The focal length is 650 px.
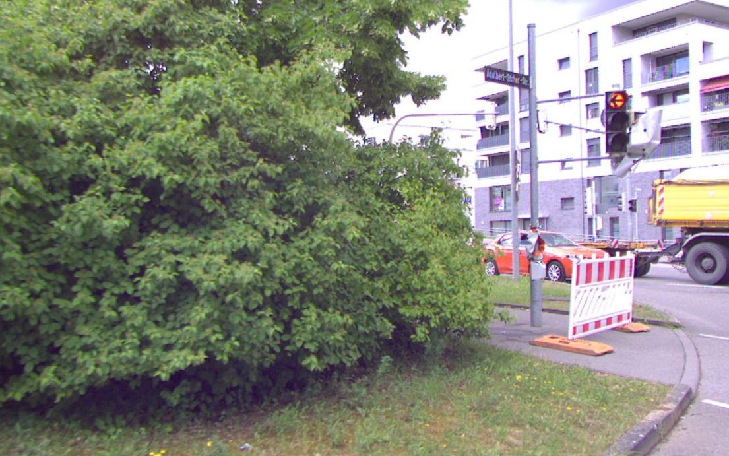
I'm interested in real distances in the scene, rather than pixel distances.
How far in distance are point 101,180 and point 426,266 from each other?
10.0 ft

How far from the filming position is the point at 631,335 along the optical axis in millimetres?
9106

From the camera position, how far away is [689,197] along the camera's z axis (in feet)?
60.8

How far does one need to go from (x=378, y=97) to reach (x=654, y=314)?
5.41 m

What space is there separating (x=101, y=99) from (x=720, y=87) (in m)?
54.7

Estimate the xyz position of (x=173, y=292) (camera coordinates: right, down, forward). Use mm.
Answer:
(-1404, 455, 4681)

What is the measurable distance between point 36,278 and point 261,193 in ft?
6.73

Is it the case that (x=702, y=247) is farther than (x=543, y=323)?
Yes

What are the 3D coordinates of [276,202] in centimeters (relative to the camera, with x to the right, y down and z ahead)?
(-75, -21, 548)

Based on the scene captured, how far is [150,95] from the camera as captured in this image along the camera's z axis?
512cm

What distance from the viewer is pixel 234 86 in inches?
204

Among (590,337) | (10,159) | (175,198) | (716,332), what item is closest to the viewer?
(10,159)

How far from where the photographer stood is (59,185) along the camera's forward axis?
541 cm

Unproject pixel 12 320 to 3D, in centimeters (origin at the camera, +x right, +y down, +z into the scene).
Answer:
(-241, 61, 425)

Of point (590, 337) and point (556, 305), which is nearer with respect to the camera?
point (590, 337)

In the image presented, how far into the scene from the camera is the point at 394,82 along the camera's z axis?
11.1 metres

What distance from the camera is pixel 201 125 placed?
17.7 feet

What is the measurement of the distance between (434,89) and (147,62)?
6963 millimetres

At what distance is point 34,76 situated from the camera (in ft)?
15.7

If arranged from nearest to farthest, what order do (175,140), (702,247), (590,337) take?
(175,140) → (590,337) → (702,247)

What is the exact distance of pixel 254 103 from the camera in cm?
562

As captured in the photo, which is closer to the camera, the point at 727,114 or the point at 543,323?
the point at 543,323

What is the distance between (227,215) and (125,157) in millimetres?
904
